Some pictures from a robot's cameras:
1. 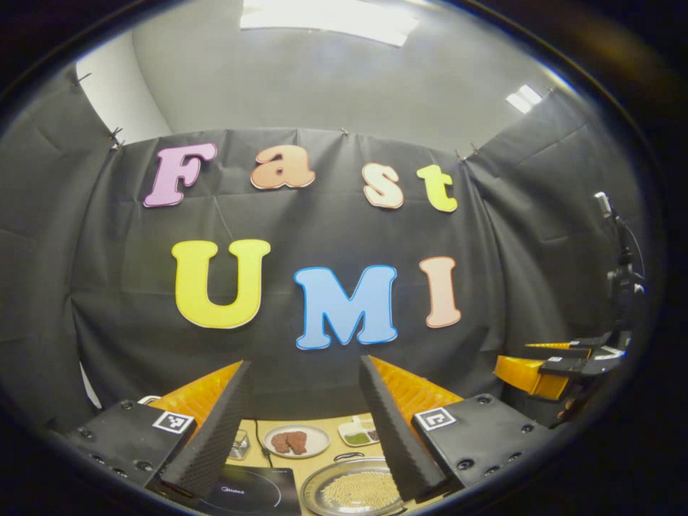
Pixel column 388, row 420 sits 8 cm from the camera.
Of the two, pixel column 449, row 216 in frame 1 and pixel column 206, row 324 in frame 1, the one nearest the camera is pixel column 206, row 324 in frame 1.
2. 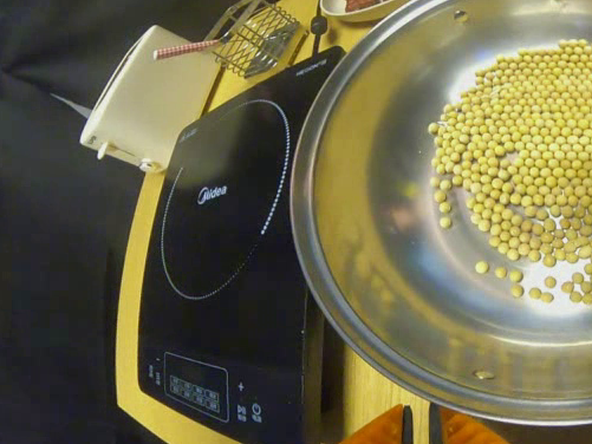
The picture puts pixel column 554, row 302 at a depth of 14 cm.
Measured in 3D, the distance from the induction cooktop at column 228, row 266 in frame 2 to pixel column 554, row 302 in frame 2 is 22 cm.
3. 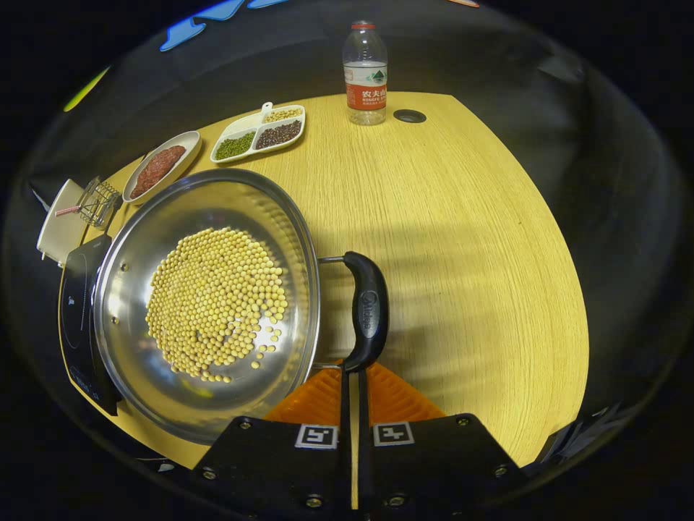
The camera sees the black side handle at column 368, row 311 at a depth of 13 cm.
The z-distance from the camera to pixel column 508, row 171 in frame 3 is 25 cm.
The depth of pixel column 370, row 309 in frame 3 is 13 cm.
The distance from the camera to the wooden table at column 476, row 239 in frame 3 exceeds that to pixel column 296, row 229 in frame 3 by 5 cm.
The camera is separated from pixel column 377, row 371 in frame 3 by 12 cm.
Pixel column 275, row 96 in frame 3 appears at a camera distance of 36 cm.
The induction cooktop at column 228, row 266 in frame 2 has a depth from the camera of 29 cm.
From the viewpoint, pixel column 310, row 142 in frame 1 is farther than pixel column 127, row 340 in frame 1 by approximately 54 cm.
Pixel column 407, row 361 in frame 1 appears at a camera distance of 81 cm.
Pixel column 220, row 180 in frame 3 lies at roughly 19 cm from the camera.
